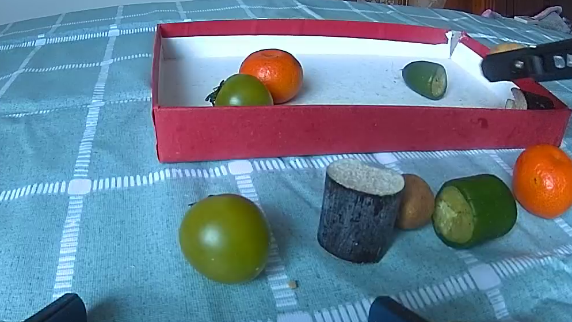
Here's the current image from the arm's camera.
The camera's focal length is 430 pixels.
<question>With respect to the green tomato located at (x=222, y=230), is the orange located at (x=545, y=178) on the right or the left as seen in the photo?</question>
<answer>right</answer>
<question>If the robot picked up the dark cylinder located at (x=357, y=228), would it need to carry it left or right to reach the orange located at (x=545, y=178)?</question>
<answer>right</answer>
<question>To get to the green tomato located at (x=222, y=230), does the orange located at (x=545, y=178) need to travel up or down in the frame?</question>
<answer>down</answer>
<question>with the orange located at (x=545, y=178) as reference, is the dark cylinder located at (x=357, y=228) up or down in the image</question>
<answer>down</answer>
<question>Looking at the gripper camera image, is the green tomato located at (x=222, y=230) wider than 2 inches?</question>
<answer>no</answer>
